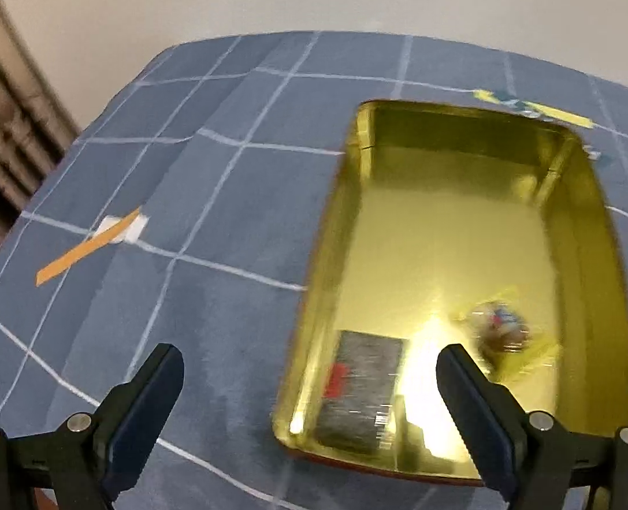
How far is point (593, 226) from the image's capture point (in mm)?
179

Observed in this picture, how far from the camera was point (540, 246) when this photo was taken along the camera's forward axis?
210mm

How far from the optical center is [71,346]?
0.212 meters

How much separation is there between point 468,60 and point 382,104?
0.674 ft

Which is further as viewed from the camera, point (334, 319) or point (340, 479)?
point (334, 319)

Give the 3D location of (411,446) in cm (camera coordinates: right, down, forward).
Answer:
(5.1, 10.0, 16.2)

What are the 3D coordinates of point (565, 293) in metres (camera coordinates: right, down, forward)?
(0.165, 0.025, 0.190)

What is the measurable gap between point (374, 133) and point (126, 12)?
533 mm

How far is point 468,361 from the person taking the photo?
93mm

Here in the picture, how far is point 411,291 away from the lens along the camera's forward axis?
0.210m

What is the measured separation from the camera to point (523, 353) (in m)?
0.159

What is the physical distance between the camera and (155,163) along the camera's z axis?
319 millimetres

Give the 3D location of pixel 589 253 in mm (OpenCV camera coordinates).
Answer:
(183, -1, 186)

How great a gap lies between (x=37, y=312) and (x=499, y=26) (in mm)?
587

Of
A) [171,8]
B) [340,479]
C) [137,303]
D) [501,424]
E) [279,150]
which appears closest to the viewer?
[501,424]

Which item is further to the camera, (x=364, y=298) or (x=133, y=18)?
(x=133, y=18)

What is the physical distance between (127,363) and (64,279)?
0.120 metres

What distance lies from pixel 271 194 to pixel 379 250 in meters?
0.096

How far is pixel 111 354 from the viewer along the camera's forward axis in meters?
0.211

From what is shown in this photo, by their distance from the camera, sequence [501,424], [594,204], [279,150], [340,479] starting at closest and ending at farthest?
[501,424] → [340,479] → [594,204] → [279,150]

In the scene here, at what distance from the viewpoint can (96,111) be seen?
70.8 cm

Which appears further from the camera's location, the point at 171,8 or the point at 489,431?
the point at 171,8

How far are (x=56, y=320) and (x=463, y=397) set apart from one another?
0.978ft
